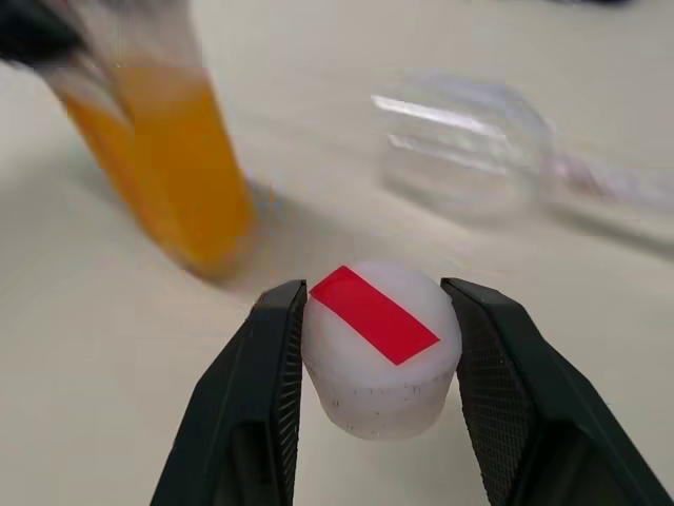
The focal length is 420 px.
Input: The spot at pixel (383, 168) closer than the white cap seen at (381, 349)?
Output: no
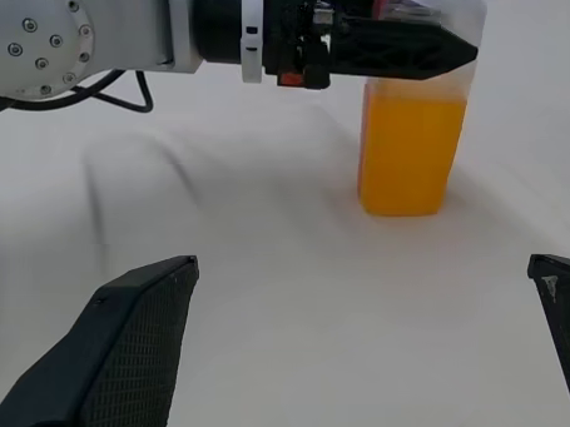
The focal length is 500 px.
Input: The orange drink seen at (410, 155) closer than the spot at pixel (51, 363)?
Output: no
